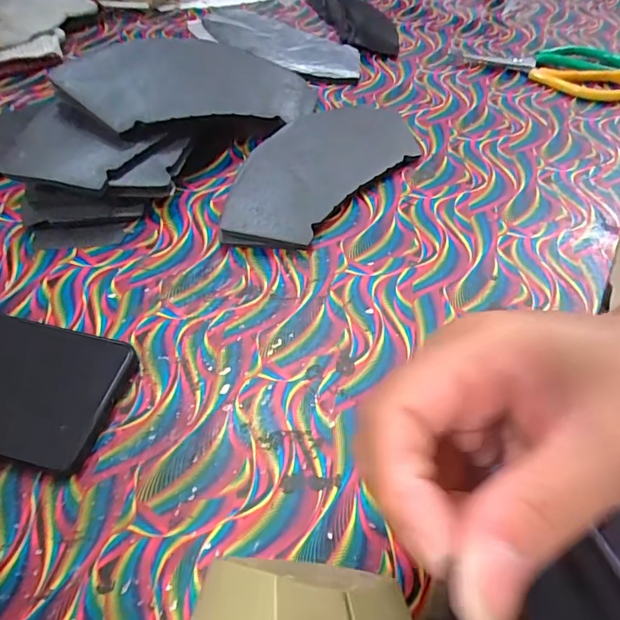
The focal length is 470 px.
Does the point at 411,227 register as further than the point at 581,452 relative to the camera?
Yes

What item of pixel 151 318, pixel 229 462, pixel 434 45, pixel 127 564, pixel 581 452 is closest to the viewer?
pixel 581 452

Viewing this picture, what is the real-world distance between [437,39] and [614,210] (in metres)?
0.307

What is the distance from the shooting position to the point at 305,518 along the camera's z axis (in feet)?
0.745

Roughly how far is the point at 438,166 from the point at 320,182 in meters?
0.114

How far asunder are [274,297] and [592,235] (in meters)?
0.246

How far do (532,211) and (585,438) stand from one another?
0.292 metres

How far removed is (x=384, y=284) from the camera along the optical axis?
0.322 metres

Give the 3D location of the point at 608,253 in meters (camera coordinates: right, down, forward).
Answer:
(0.220, -0.041, 0.345)

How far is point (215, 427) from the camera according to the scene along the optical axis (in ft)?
0.834

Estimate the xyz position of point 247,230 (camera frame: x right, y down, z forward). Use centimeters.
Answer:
(-4.4, -5.6, 32.7)

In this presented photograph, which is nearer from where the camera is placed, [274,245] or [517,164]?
[274,245]

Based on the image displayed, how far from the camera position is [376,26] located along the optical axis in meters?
0.576

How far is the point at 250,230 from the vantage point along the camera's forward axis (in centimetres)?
32.8

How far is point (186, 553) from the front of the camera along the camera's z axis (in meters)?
0.217

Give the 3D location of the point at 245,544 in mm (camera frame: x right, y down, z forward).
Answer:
(-30, 110, 219)

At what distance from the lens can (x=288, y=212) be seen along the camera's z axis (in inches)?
13.53

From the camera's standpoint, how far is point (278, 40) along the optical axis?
0.499 metres

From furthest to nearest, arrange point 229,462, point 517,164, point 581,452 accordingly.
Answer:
point 517,164 → point 229,462 → point 581,452

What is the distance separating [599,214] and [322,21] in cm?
39.3

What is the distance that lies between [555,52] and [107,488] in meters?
0.609

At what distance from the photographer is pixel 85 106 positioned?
0.332m

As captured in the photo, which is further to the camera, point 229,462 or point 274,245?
point 274,245
